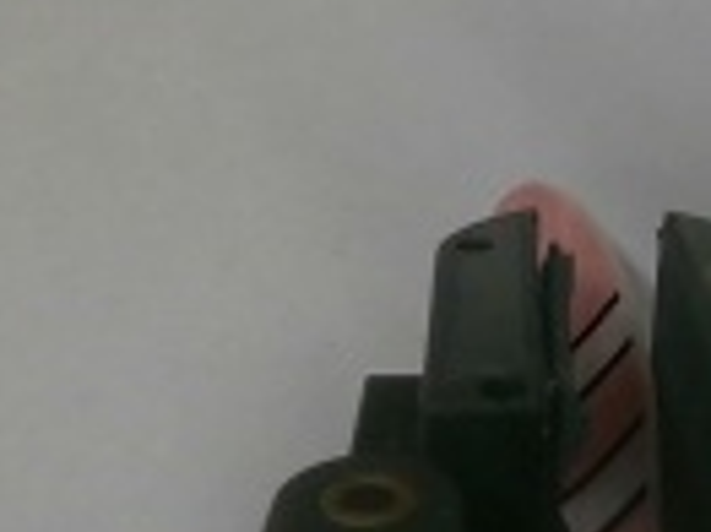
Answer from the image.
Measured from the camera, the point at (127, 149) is 14.3 cm away.
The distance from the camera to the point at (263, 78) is 14.5 cm.
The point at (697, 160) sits 13.1 cm from the camera.
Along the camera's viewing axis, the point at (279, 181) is 13.8 cm out.
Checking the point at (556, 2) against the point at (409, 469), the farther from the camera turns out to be the point at (556, 2).
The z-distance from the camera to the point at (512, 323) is 8.3 cm.
